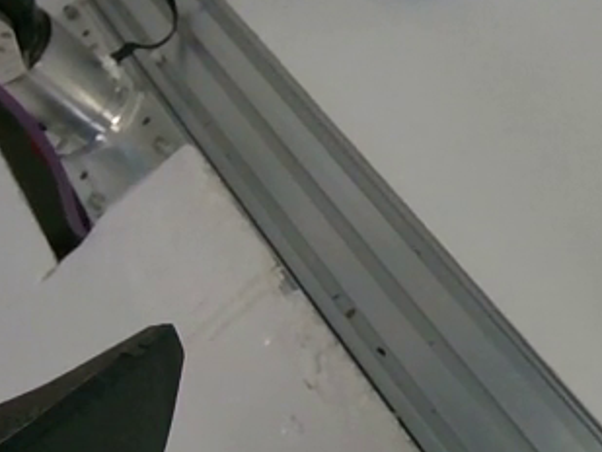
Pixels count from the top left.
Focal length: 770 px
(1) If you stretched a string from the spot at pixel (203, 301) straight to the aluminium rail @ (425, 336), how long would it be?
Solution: Approximately 146 mm
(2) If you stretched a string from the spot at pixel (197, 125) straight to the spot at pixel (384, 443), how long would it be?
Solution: Approximately 266 mm
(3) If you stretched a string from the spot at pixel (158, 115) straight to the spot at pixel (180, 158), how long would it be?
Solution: Approximately 46 mm
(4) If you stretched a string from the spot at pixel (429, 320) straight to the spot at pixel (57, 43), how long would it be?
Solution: Approximately 312 mm
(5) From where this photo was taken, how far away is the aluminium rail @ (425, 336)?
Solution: Approximately 425 mm
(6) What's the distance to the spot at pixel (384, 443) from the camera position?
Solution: Approximately 407 mm
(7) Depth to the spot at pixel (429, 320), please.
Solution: Approximately 427 mm
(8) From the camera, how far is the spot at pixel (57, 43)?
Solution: Approximately 538 mm
